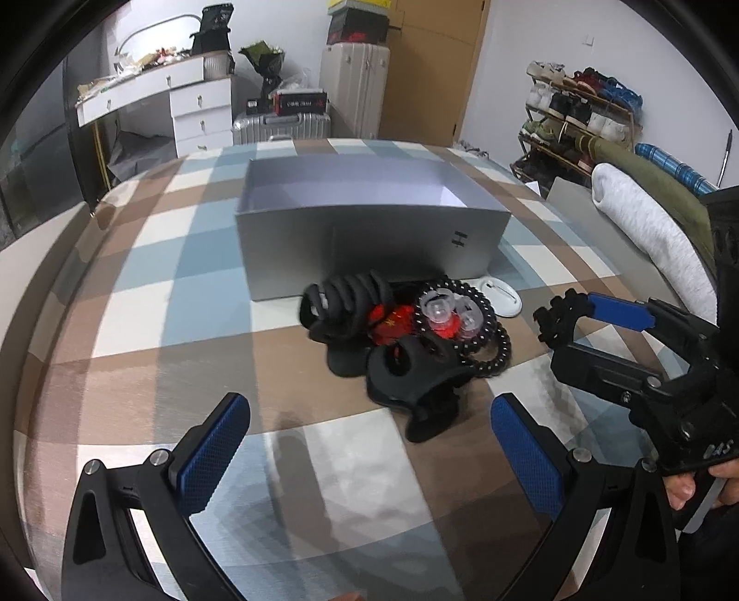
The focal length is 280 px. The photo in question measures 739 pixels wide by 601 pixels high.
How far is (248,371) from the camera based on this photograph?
14.4 centimetres

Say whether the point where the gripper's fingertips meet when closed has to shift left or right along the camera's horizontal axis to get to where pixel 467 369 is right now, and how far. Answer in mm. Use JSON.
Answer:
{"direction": "right", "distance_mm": 44}

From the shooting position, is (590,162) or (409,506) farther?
(590,162)

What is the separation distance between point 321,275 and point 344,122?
5.028 ft

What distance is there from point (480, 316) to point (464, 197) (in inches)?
5.00

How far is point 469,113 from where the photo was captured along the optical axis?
1807mm

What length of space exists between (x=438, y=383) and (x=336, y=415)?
0.177ft

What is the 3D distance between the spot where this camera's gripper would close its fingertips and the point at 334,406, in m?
0.022

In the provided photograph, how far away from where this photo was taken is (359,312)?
0.426 feet

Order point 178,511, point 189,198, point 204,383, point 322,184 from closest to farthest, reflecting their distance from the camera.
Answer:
point 178,511, point 204,383, point 322,184, point 189,198

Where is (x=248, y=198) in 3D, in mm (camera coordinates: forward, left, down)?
(175, 85, -82)

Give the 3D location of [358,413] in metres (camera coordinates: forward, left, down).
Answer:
(0.138, 0.006, 0.049)

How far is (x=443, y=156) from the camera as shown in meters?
0.475

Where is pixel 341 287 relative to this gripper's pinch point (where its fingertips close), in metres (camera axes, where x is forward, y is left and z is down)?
(0.002, 0.013, -0.048)

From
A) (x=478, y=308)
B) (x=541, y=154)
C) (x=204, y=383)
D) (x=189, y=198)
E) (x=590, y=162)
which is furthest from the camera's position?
(x=541, y=154)

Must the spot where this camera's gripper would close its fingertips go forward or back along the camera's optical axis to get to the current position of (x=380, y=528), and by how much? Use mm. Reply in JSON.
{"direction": "back", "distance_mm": 30}

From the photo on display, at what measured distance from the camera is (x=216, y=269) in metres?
0.192

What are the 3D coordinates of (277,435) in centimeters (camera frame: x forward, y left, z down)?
(12.3, 4.4, 5.8)

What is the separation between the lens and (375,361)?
134mm

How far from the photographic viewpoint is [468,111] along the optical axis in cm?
181.0

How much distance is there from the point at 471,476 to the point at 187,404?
0.499 feet

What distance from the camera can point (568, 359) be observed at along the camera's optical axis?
9.8cm

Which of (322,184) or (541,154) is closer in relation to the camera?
(322,184)

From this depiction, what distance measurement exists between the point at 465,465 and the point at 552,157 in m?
1.817

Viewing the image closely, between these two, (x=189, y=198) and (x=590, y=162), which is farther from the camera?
(x=590, y=162)

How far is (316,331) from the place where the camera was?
0.132 m

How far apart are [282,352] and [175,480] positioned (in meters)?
0.105
